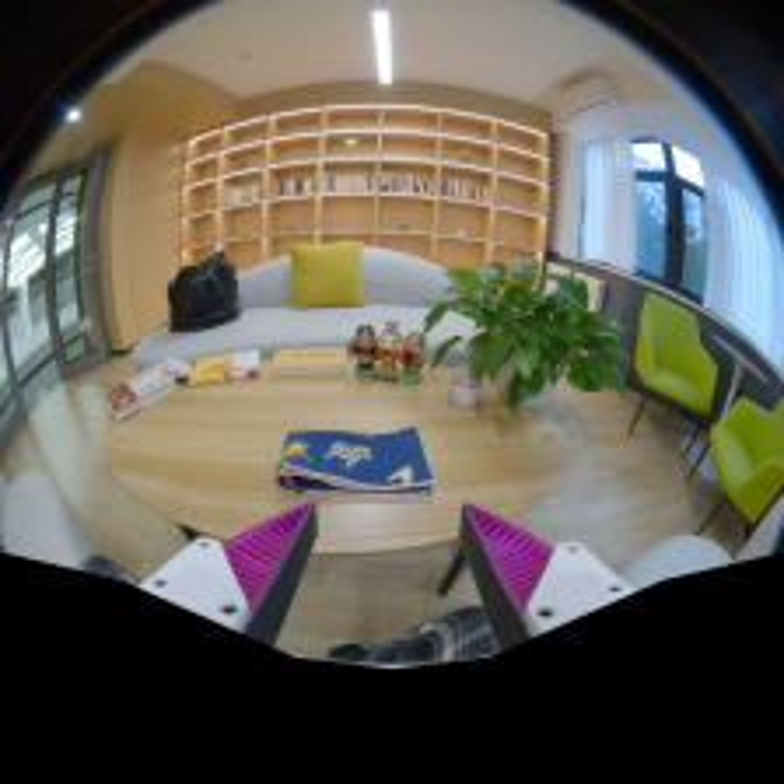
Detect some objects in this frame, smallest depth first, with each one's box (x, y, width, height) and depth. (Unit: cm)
magazine: [276, 427, 158, 73]; 46.7 cm
green potted plant: [424, 259, 202, 154]; 50.2 cm
white cup: [452, 368, 31, 38]; 67.6 cm
colorful figurine: [402, 332, 25, 42]; 74.4 cm
colorful figurine: [374, 322, 28, 52]; 75.5 cm
colorful figurine: [346, 326, 32, 48]; 76.4 cm
yellow book: [189, 350, 70, 35]; 77.0 cm
yellow book: [270, 346, 76, 28]; 82.1 cm
black leather bag: [168, 252, 74, 80]; 117.2 cm
yellow pillow: [290, 242, 78, 66]; 153.3 cm
gray sofa: [133, 245, 339, 126]; 168.7 cm
wooden bookshelf: [182, 105, 368, 165]; 255.2 cm

